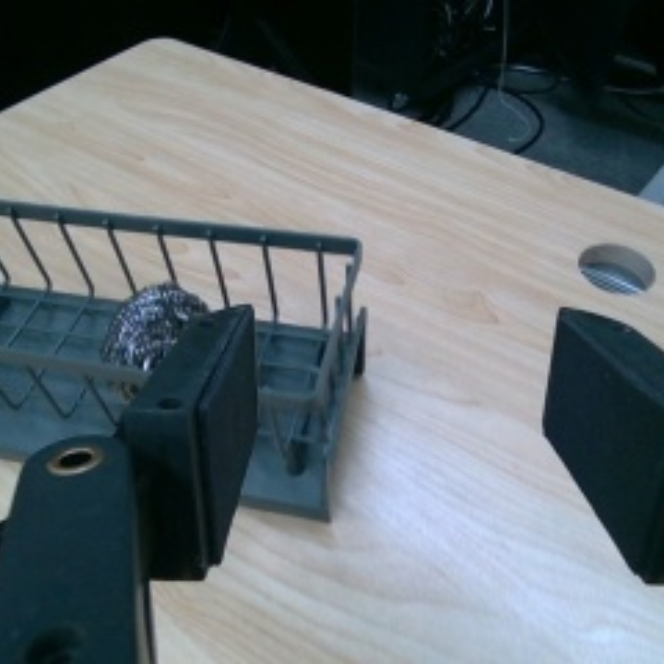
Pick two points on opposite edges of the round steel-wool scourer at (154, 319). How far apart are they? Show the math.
True size ≈ 4.1 cm
Opposite edges: (115, 361), (181, 290)
Size in pixels = √((181 − 115)² + (361 − 290)²) = 97 px
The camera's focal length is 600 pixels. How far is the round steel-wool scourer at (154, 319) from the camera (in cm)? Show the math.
Distance from the camera = focal length × true size / size in pixels = 600 × 4.1 / 97 = 25.4 cm
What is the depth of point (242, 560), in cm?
28.2
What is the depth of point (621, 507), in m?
0.082
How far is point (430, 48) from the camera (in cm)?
158.6
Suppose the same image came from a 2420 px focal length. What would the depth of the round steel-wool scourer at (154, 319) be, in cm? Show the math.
Distance from the camera = focal length × true size / size in pixels = 2420 × 4.1 / 97 = 102.3 cm
